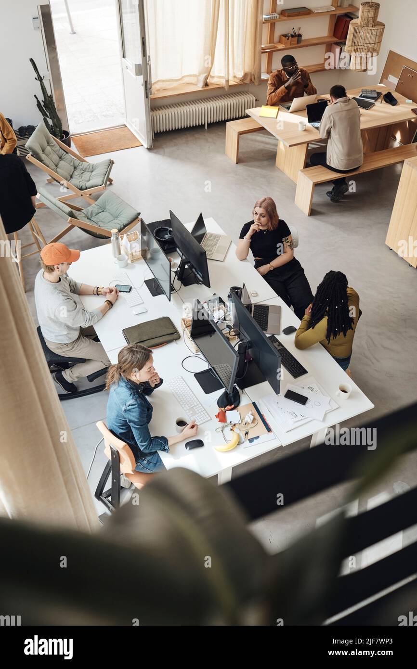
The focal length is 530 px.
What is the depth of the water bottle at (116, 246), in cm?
432.0
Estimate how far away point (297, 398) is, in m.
3.330
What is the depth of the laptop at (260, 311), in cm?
392.8
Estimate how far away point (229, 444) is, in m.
3.059
